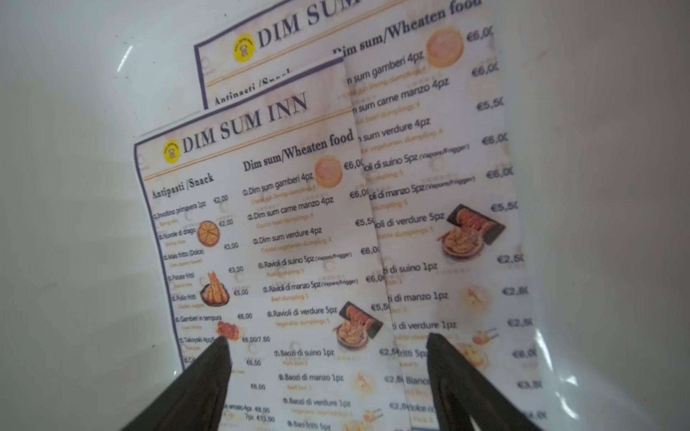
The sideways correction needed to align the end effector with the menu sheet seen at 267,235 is 0.035 meters to the left.
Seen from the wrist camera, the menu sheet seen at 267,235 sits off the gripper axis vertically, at 0.020 meters up.
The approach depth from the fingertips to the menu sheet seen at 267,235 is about 0.047 meters.
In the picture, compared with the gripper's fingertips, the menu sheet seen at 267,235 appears higher.
